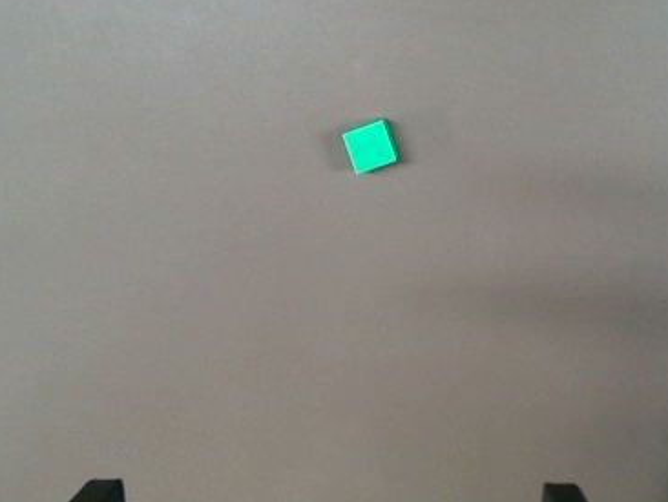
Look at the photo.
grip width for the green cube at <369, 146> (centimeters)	4
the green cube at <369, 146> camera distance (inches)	23
